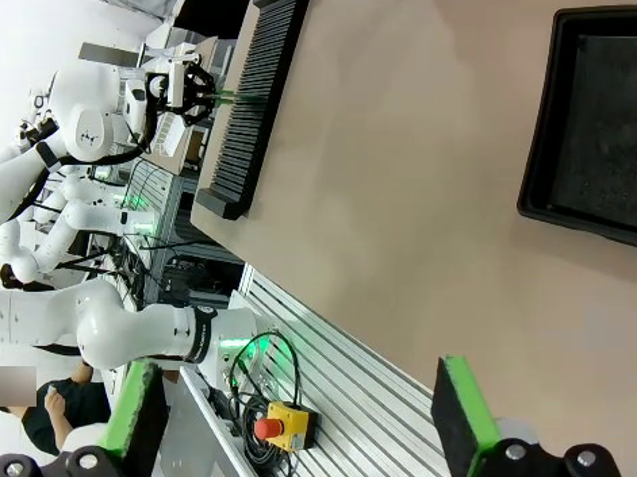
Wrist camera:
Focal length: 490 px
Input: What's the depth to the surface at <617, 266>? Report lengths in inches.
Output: It's about 12.9 in away.
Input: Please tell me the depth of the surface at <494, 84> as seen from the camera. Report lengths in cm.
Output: Roughly 46.1 cm.
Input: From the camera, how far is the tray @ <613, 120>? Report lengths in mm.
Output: It's roughly 336 mm from the lens.
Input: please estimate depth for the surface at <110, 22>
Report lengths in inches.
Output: Roughly 171.1 in.
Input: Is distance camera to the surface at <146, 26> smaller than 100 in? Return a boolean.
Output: false
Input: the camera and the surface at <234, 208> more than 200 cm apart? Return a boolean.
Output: false
